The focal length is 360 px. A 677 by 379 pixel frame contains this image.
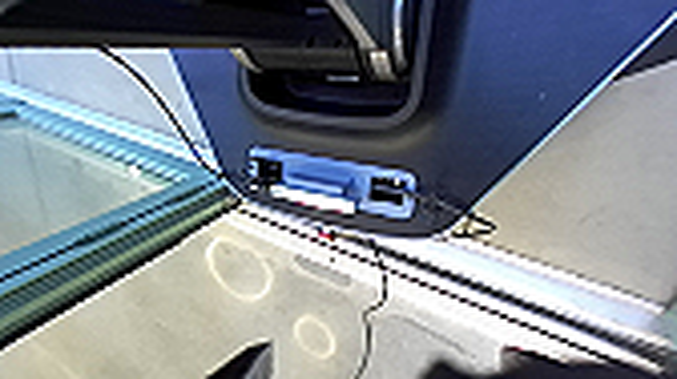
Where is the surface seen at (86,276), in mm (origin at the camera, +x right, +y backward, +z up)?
(-446, -645, -155)

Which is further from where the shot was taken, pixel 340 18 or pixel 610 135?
pixel 610 135

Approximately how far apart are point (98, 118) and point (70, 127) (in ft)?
0.278

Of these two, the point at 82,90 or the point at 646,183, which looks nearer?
the point at 646,183

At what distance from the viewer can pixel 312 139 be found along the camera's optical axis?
1.452 feet

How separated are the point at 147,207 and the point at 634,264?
922mm

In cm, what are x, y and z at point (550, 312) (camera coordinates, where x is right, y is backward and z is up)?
(36.8, -62.6, -21.3)

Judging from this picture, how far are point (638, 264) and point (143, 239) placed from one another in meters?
0.894

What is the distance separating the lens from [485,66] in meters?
0.339

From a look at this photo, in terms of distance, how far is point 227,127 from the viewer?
0.503 meters

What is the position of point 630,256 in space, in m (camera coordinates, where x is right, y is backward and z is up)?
(0.467, -0.575, -0.106)

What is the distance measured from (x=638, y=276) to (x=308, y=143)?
57.0cm

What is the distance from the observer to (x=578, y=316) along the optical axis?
604mm

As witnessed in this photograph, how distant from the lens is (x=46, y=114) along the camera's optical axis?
3.950ft

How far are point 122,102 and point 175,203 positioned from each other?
0.468 m

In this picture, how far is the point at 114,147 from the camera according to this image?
103.0 cm

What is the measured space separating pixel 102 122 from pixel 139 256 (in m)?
0.613

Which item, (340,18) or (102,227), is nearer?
(340,18)

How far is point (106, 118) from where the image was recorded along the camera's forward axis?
1116mm

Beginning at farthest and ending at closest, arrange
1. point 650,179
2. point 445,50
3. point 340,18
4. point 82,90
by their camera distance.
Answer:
point 82,90
point 650,179
point 445,50
point 340,18

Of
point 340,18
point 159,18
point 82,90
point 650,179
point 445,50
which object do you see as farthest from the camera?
point 82,90

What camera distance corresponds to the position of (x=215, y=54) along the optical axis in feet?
1.577

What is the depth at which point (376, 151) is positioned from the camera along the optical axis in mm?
407
